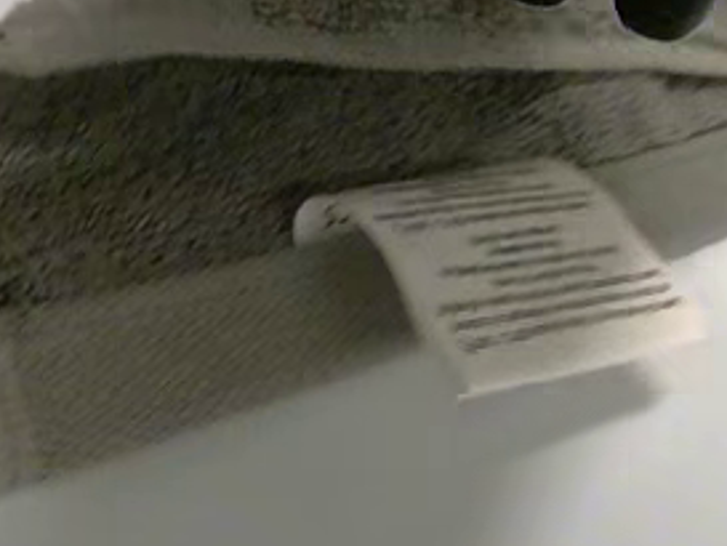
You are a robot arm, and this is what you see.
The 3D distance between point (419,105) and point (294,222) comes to 1.4 inches.
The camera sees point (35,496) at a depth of 5.0 inches.
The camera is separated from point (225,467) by 5.3 inches.
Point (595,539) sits 5.7 inches from the camera.
